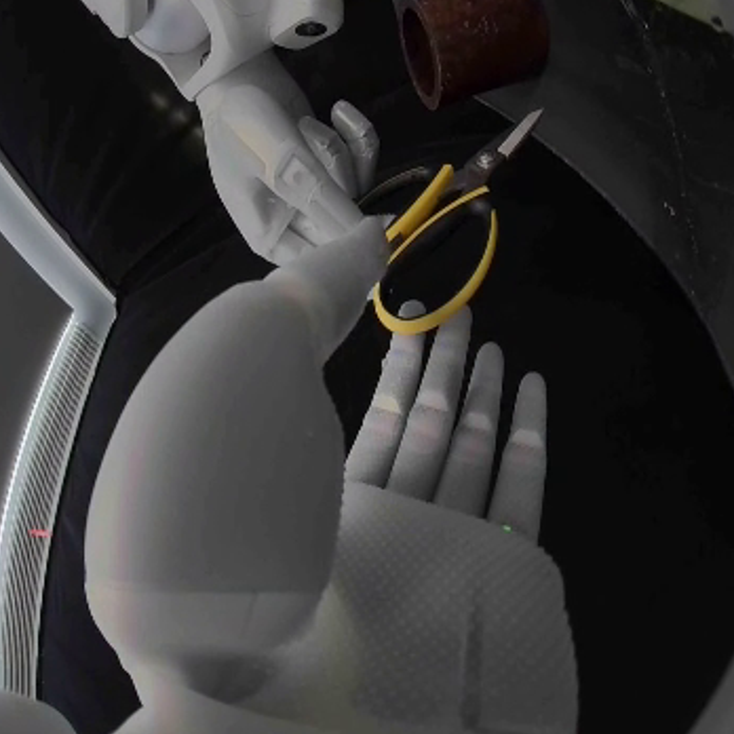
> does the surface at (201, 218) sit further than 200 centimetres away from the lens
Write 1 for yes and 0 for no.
0
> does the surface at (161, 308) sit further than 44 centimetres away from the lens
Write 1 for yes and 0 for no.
1
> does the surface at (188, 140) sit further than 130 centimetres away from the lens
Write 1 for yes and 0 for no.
0
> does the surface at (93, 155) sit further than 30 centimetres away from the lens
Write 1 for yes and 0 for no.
1
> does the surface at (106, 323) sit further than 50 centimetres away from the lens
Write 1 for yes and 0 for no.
1
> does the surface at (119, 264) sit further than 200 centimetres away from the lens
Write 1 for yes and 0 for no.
0
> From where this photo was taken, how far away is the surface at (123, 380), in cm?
82.1 centimetres
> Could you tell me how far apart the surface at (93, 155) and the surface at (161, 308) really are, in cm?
66.5 centimetres
